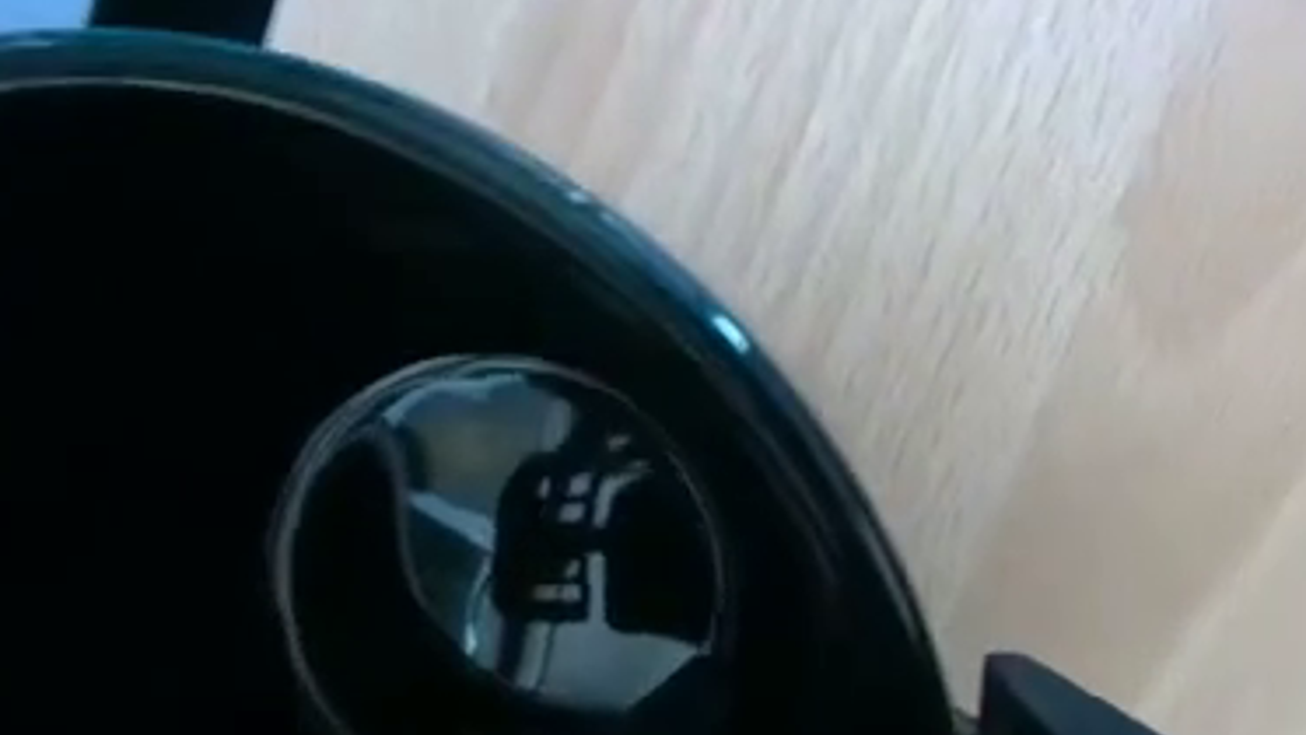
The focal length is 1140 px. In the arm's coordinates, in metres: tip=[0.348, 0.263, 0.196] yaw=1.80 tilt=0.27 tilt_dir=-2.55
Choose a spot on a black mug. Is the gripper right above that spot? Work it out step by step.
Black mug: at (36, 558)
Going straight down, the gripper lands at: (857, 599)
Gap right in the picture ≈ -0.101 m
Gap up in the picture ≈ 0.009 m
Picture right, in the arm's axes = (cos(yaw), sin(yaw)) = (cos(1.80), sin(1.80)) = (-0.227, 0.974)
Picture up, in the arm's axes = (-sin(yaw), cos(yaw)) = (-0.974, -0.227)
Move = gap right × picture right + gap up × picture up = -0.101 × (-0.227, 0.974) + 0.009 × (-0.974, -0.227) = (0.014, -0.100) m
Goal = tip + move = (0.348, 0.263) + (0.014, -0.100) = (0.362, 0.163) m
Length of the move = √(0.014² + (-0.100)²) = 0.101 m
Lined up (within 0.02 m)? 0.101 ≥ 0.02, so no
